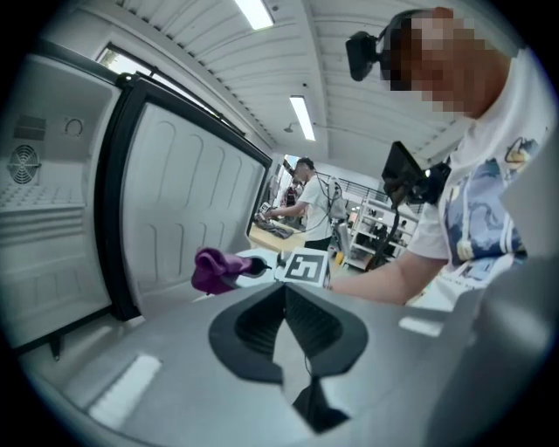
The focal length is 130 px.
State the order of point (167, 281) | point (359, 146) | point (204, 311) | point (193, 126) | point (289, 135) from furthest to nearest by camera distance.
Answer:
1. point (289, 135)
2. point (359, 146)
3. point (167, 281)
4. point (193, 126)
5. point (204, 311)

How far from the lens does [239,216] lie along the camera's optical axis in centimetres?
38.4

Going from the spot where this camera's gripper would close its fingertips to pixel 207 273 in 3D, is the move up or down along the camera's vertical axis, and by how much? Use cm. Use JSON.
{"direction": "down", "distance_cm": 3.8}

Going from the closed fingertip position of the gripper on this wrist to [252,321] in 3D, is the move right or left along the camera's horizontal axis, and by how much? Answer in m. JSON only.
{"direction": "left", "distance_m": 0.025}

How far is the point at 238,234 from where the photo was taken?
40.6 cm

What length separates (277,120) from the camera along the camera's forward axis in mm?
2524

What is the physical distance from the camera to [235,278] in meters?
0.210

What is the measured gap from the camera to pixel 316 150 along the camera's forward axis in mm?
3425

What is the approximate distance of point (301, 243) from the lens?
1248 millimetres

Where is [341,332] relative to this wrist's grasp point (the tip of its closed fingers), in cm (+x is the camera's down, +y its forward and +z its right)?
(0.2, -6.0, 2.1)

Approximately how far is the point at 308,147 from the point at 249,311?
4.047m

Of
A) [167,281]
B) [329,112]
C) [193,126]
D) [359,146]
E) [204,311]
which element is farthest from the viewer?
[359,146]

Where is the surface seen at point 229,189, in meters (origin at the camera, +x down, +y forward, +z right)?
(-0.077, 0.314, -0.130)

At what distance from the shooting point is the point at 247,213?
408mm

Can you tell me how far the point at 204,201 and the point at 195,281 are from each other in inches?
6.56

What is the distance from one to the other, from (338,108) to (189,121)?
7.799ft

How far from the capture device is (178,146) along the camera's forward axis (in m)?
0.172

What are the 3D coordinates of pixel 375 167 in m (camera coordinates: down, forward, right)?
(-1.439, 2.968, 2.538)

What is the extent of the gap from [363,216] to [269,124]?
320.9 centimetres

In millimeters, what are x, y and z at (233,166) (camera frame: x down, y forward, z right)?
(-132, 297, -115)

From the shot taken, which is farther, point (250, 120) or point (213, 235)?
point (250, 120)

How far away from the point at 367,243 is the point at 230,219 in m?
3.383

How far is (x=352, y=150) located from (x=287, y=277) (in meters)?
3.466

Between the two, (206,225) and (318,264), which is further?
(206,225)

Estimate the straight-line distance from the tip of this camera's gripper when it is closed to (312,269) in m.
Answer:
0.083

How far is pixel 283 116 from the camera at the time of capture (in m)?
2.328

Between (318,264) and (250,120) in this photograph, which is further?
(250,120)
